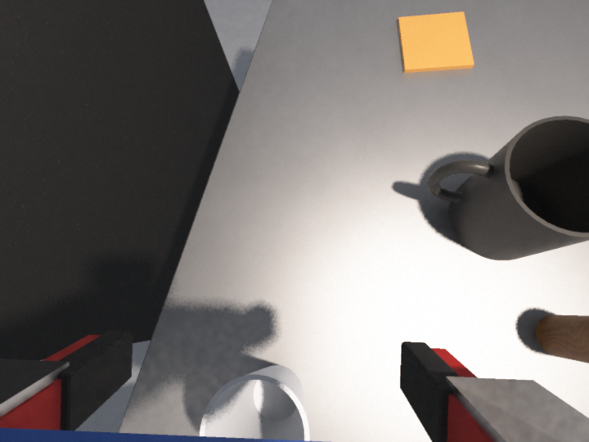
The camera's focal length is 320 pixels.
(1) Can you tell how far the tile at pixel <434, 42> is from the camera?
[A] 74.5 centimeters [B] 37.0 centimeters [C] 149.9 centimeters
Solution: [B]
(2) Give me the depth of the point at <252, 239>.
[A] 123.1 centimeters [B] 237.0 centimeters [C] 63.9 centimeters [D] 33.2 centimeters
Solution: [D]
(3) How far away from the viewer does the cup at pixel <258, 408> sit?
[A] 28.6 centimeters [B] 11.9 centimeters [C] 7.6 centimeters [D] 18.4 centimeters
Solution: [A]
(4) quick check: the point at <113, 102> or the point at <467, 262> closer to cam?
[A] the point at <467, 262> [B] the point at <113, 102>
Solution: [A]
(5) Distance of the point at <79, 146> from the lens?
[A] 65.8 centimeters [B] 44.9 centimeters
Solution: [B]
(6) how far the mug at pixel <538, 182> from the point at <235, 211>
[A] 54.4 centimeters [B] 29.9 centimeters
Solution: [B]
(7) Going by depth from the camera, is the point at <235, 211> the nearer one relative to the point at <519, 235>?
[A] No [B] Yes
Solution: [A]
